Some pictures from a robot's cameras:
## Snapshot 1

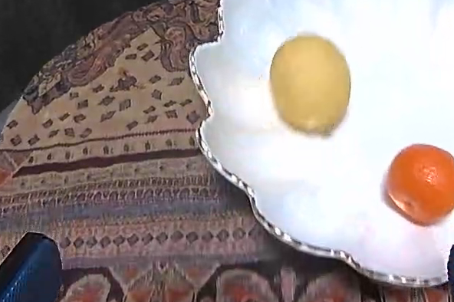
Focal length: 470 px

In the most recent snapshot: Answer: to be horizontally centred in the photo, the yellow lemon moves left.
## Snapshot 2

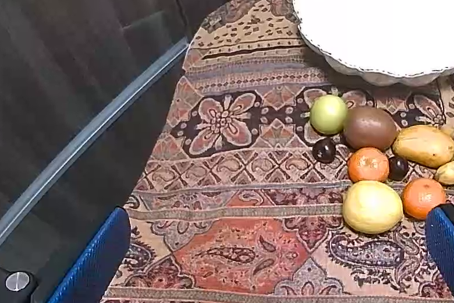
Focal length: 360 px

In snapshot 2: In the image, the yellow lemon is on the right.
